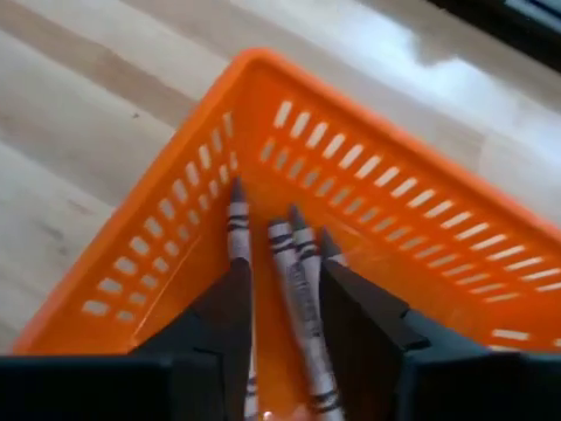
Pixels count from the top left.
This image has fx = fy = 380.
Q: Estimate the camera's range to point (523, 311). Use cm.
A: Approximately 15.1cm.
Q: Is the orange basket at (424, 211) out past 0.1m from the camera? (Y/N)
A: Y.
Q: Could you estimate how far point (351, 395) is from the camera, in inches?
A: Approximately 3.2in.
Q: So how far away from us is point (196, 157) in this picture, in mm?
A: Approximately 114mm.
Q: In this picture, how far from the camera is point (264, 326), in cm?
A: Approximately 14.9cm.
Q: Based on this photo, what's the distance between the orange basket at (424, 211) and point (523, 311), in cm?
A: Approximately 5.9cm.
